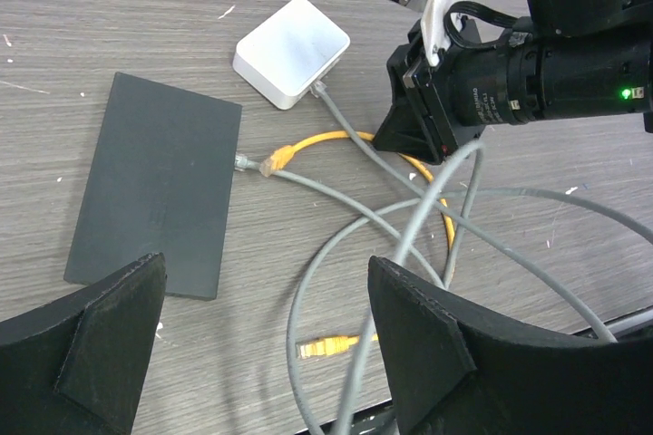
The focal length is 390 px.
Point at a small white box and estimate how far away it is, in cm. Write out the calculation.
Position in the image: (292, 49)
Endpoints: (262, 23), (318, 79)
Span in pixels = √((318 - 262)² + (79 - 23)²) = 79 px
True span ≈ 7.1 cm
Distance = focal length × true span / span in pixels = 390 × 7.1 / 79 = 35.1 cm
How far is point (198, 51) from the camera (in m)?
0.349
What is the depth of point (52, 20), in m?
0.313
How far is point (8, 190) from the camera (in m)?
0.271
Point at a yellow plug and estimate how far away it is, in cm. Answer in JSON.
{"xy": [335, 344], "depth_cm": 31.5}
